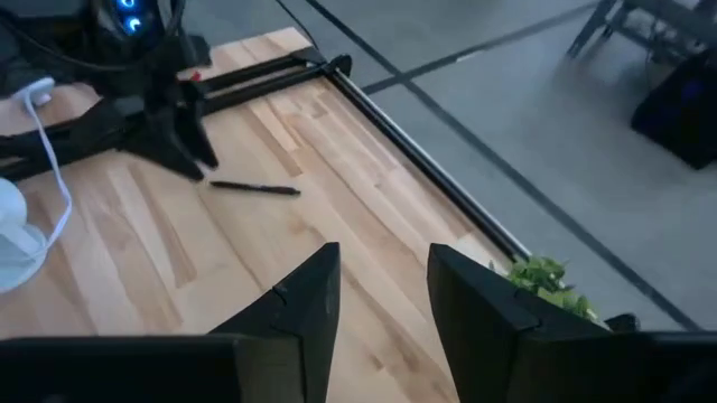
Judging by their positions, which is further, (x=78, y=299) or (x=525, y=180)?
(x=525, y=180)

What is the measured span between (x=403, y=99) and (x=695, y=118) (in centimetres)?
170.1

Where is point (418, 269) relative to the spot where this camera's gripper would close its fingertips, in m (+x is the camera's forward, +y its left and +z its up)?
(0.444, -0.084, -0.087)

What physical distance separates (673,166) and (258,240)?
105.08 inches

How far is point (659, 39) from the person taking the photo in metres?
2.436

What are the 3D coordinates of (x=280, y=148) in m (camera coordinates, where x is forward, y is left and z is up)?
(0.650, 0.133, 0.091)

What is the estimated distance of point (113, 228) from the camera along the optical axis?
51.6 cm

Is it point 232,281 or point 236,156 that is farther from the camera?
point 236,156

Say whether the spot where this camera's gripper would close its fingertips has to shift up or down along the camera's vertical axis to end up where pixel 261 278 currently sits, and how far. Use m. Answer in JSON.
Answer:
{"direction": "down", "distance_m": 0.091}

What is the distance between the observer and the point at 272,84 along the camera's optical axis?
0.724 metres

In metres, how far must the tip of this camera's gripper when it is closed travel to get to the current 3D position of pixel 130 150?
0.339

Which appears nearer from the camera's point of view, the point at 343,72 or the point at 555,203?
the point at 343,72

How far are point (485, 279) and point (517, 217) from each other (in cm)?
186.7

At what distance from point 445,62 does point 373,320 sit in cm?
230.9

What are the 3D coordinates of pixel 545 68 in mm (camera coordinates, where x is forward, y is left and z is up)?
(2602, -1355, 936)

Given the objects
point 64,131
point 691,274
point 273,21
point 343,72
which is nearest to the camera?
point 64,131

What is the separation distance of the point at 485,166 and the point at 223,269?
1.713m

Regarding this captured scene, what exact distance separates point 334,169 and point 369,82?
5.547ft

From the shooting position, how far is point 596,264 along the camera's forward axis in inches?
66.98

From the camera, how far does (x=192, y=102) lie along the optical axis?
41.1cm

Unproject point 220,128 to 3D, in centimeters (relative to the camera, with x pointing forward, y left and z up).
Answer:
(65.5, 24.3, 12.8)

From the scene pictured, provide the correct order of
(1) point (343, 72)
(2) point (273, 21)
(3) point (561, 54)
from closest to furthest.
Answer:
1. (1) point (343, 72)
2. (2) point (273, 21)
3. (3) point (561, 54)

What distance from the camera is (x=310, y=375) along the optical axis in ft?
0.211

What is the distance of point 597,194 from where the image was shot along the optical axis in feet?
6.452

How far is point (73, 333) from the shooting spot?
0.433 meters

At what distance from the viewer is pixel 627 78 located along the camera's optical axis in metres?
2.679

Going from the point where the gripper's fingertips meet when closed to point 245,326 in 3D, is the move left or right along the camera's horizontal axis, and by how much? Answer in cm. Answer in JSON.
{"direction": "left", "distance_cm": 2.9}
